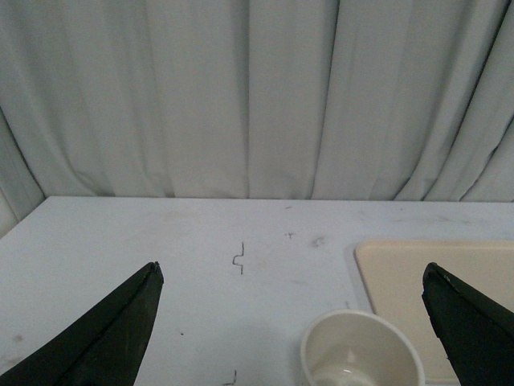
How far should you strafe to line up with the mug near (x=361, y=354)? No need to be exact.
4 in to the right to line up with the mug near (x=361, y=354).
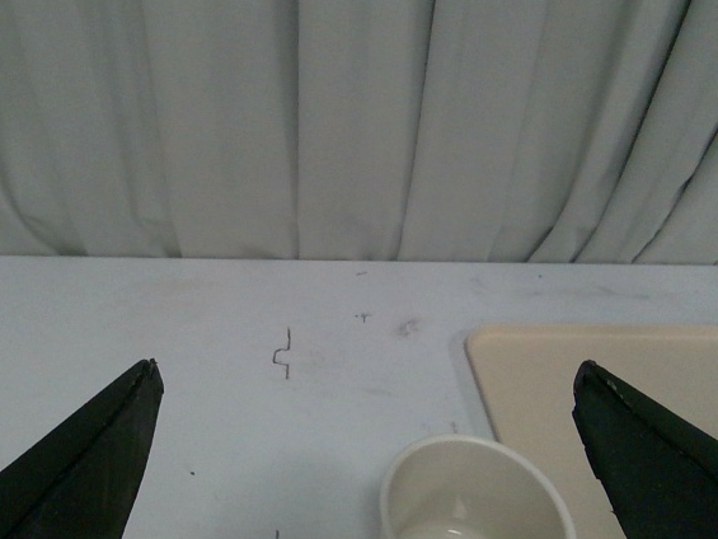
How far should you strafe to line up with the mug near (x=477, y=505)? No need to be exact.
4 in to the right to line up with the mug near (x=477, y=505).
